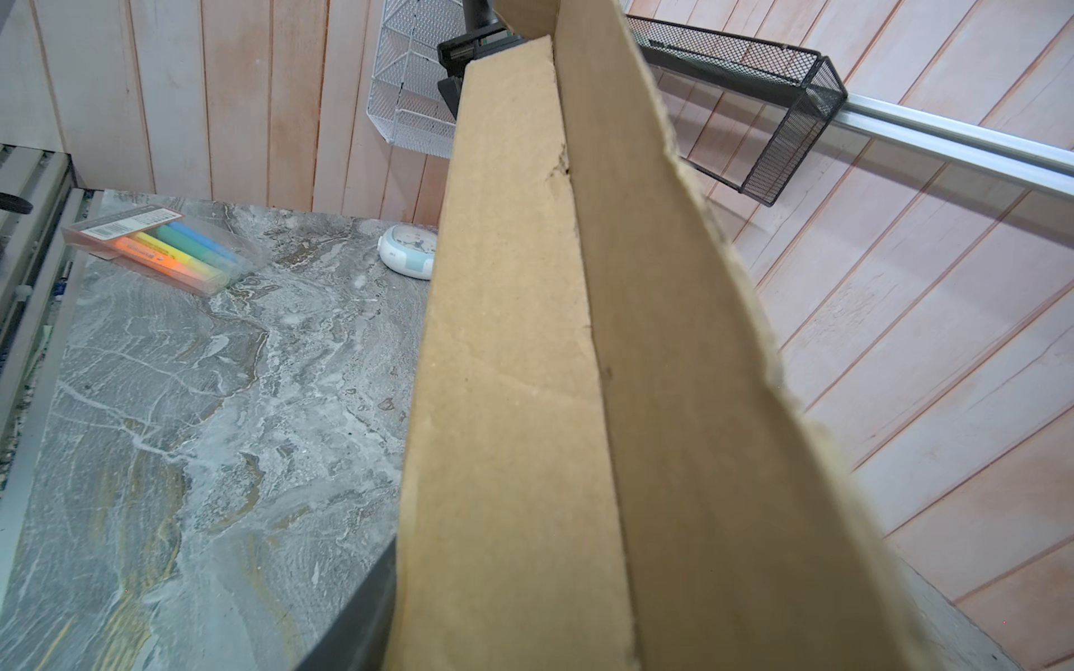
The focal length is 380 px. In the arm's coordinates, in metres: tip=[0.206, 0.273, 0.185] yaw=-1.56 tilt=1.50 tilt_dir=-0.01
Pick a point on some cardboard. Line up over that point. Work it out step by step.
Cardboard: pixel (564, 557)
Spot straight below the gripper: (506, 542)
Offset right in the image ≈ 0.001 m
Offset up in the image ≈ -0.018 m
Image right, in the arm's axes = (cos(yaw), sin(yaw)) = (cos(-1.56), sin(-1.56)) = (0.011, -1.000)
Image up, in the arm's axes = (-sin(yaw), cos(yaw)) = (1.000, 0.011)
Move = offset right × image right + offset up × image up = 0.001 × (0.011, -1.000) + (-0.018) × (1.000, 0.011) = (-0.018, -0.001) m
Target = tip + move = (0.206, 0.273) + (-0.018, -0.001) = (0.188, 0.272) m
Length of the move = √((-0.018)² + (-0.001)²) = 0.018 m
Lined up already (within 0.02 m)? 0.018 < 0.02, so yes
